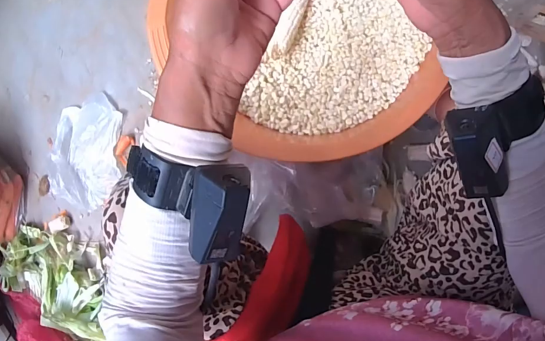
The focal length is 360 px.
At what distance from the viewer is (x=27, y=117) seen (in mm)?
787

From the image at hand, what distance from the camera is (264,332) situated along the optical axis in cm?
37.6

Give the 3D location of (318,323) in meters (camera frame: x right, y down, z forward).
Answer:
(0.042, 0.153, 0.334)

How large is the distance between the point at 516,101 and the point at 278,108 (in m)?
0.437

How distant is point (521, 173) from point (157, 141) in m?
0.257

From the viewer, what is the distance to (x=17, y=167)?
786 mm

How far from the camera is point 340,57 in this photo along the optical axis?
61.5 cm

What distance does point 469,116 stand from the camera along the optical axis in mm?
191

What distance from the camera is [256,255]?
444 mm

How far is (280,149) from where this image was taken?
0.581 m

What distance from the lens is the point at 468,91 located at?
0.215 meters

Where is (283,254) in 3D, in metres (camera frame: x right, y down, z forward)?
(0.013, 0.110, 0.464)

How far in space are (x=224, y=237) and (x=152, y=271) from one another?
72 mm

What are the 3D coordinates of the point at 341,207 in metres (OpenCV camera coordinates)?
(0.120, 0.067, 0.631)

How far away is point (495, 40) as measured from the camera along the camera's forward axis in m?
0.178
